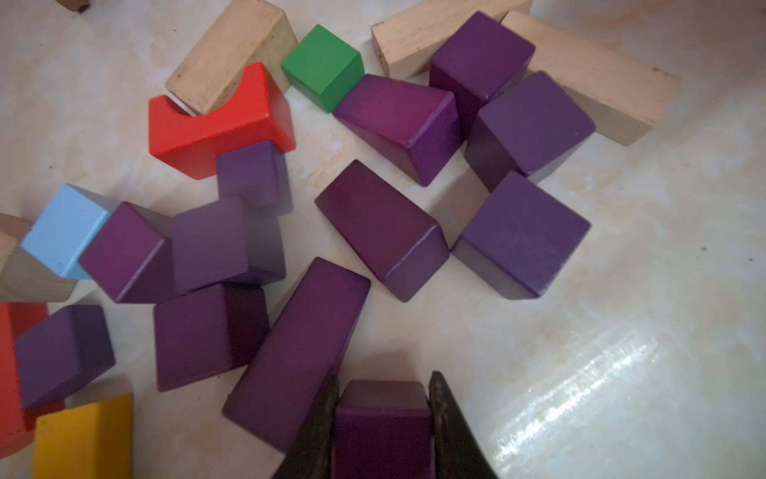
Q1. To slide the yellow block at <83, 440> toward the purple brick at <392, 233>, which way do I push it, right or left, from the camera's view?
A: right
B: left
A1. A

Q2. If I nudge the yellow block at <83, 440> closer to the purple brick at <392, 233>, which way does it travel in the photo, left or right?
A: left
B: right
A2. B

